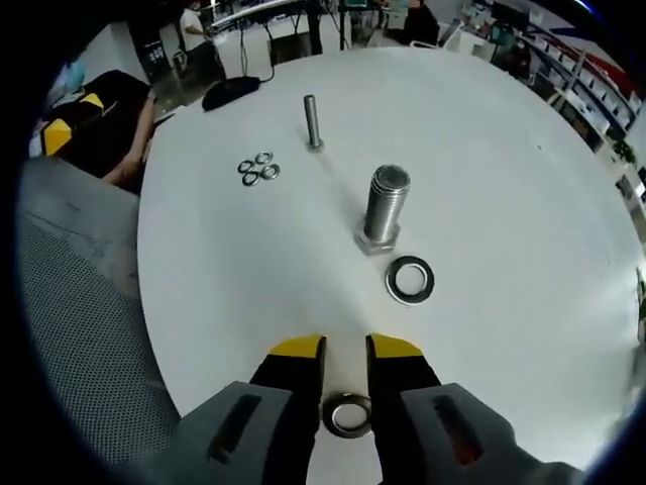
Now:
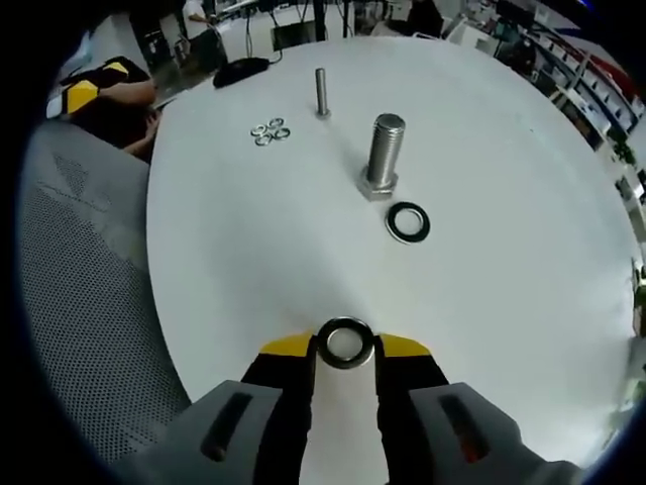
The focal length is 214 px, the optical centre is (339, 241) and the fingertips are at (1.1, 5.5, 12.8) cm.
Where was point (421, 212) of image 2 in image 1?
[424, 266]
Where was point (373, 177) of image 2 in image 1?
[372, 235]
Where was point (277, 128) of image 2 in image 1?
[264, 165]
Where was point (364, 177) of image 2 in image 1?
[362, 230]
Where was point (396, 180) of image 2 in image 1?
[397, 231]
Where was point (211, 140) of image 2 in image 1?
[198, 175]
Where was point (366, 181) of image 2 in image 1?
[364, 236]
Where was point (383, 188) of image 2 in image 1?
[382, 244]
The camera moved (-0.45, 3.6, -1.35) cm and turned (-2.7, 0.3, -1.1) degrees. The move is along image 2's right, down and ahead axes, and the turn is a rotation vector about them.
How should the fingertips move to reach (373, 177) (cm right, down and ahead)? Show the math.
Match in image 1: (372, 235)
Lens distortion: small
With the camera's turn undone = (372, 235) rotated by (2.7, -0.3, 1.1) degrees = (371, 226)
Parallax in y = 226 − 177 = 49 px
Pixels from centre = 226 − 241 = -15 px
Depth = (focal length × move down − pixels from centre × move ahead) ÷ parallax = (214 × 3.6 − (-15) × (-1.35)) ÷ 49 = (770.4 − 20.25) ÷ 49 = 750.15 ÷ 49 = 15.3 cm
Right of the camera ≈ 2.6 cm
Down from the camera ≈ -4.8 cm
From the fingertips = (right, down, depth) − fingertips = (2.6, -4.8, 15.3) − (1.1, 5.5, 12.8) = (1.5, -10.3, 2.5) cm
Between the fingers? no
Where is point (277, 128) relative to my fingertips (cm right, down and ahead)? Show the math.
Match in image 1: (264, 165)
Lens distortion: too large to triangulate
Depth ≈ 20.5 cm
Right of the camera ≈ -6.9 cm
Down from the camera ≈ -12.4 cm
From the fingertips = (right, down, depth) − fingertips = (-6.9, -12.4, 20.5) − (1.1, 5.5, 12.8) = (-8.0, -17.9, 7.7) cm
Between the fingers? no
